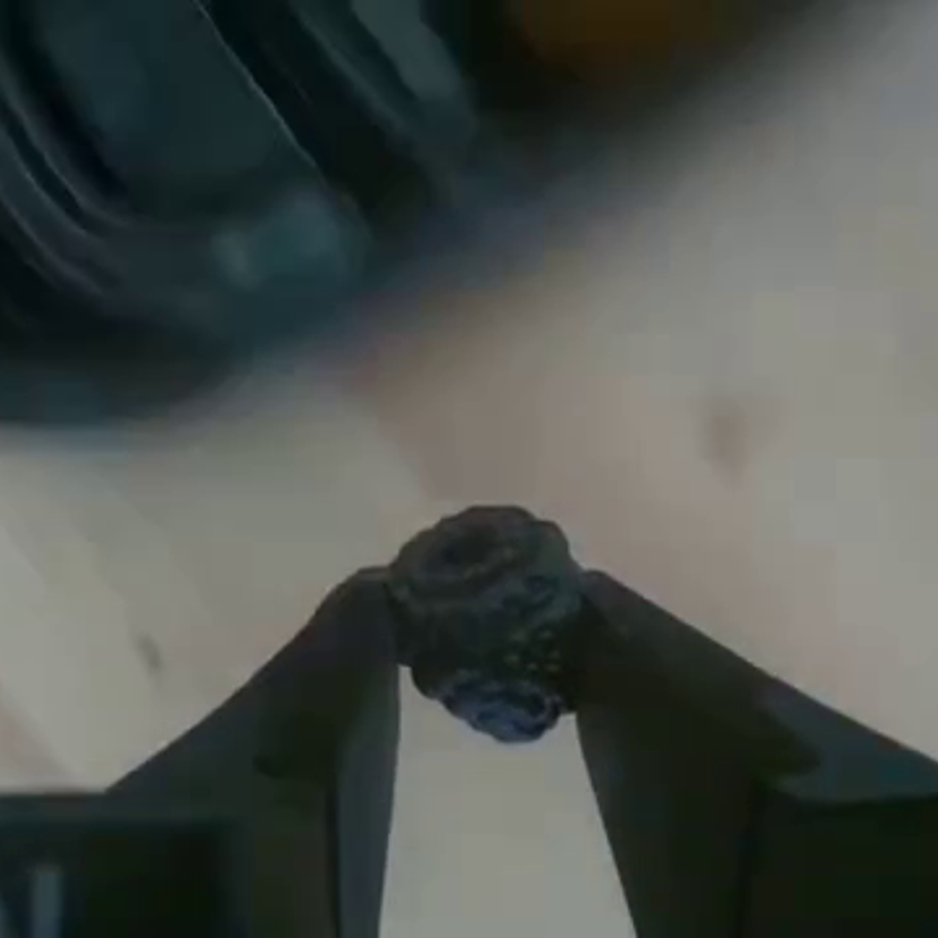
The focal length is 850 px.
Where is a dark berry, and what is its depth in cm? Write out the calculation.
Location: (485, 621)
Endpoints: (485, 506), (485, 733)
Size in pixels = 733 - 506 = 227 px
True size ≈ 2.6 cm
Depth = focal length · true size / size in pixels = 850 · 2.6 / 227 = 9.7 cm
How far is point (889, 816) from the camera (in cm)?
4.0
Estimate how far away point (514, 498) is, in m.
0.167
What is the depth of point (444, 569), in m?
0.095
